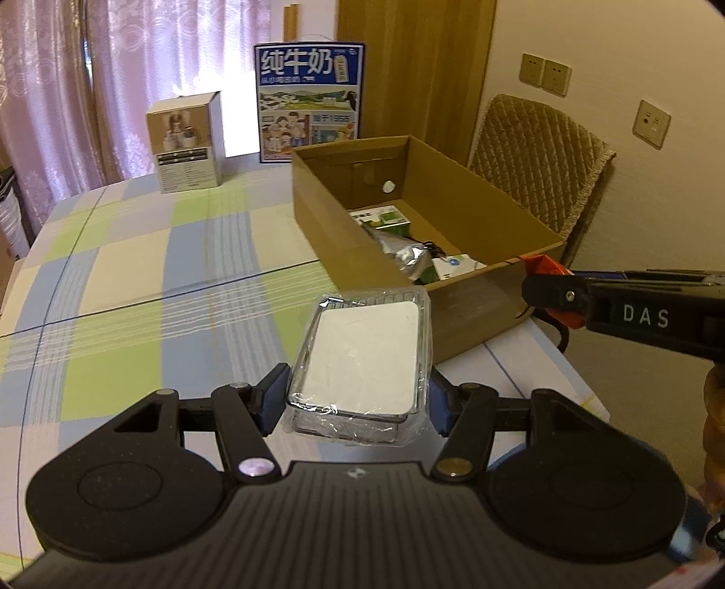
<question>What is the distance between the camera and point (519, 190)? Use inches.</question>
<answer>32.3</answer>
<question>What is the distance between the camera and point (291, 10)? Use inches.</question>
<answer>31.7</answer>
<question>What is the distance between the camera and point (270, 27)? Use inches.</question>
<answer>44.8</answer>
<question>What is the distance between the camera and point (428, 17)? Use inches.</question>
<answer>26.4</answer>
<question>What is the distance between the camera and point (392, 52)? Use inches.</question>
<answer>28.2</answer>
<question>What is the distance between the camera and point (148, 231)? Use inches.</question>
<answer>20.2</answer>
